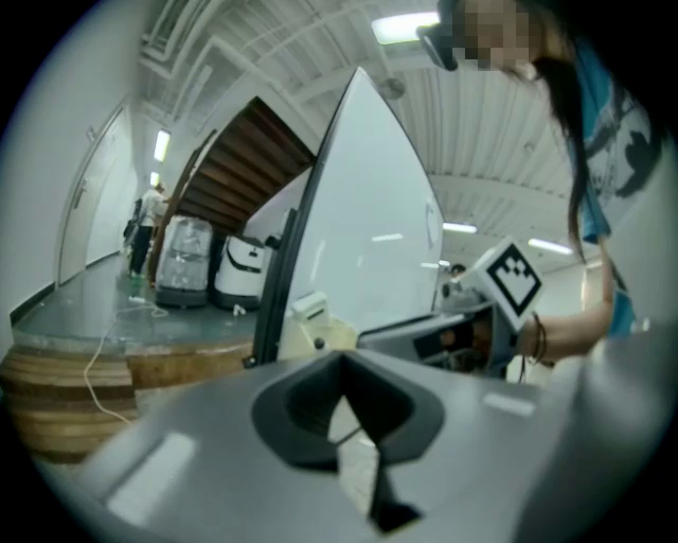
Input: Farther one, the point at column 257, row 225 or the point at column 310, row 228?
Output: the point at column 257, row 225
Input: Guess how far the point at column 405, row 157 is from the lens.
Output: 52.9 centimetres
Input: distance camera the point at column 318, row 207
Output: 27.8 centimetres
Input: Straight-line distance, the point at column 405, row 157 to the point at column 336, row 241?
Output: 51.6 centimetres
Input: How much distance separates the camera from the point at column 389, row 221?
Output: 46.7 centimetres
